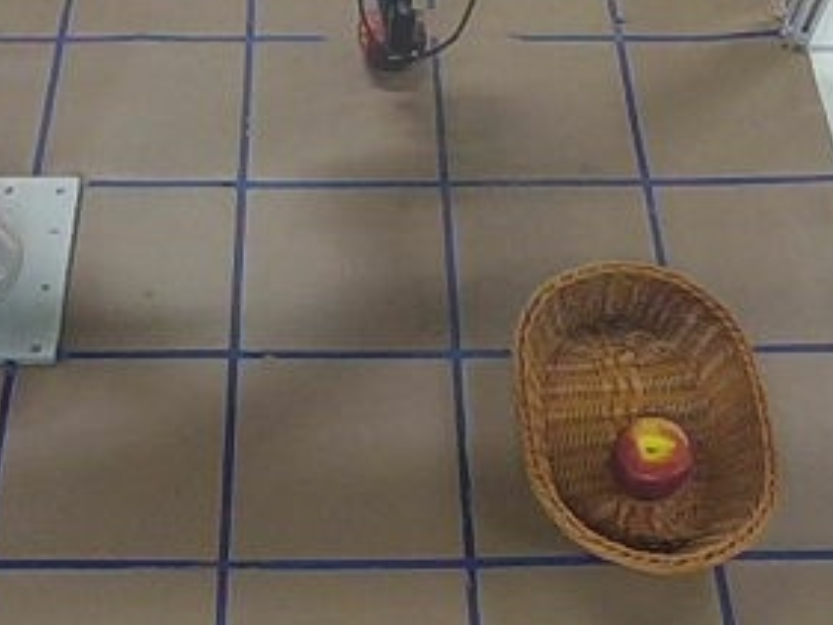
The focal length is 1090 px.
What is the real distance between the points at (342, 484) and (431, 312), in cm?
23.1
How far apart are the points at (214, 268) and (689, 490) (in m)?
0.56
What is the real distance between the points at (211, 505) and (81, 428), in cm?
16.8
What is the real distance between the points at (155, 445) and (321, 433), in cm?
17.1
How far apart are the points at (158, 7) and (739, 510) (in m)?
0.97
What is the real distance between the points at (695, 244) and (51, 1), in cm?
88.8
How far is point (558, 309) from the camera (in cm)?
115.6
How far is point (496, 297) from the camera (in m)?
1.22
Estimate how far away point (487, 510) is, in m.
1.09
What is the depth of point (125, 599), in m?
1.05
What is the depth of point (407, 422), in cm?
114.3
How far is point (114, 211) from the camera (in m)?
1.28
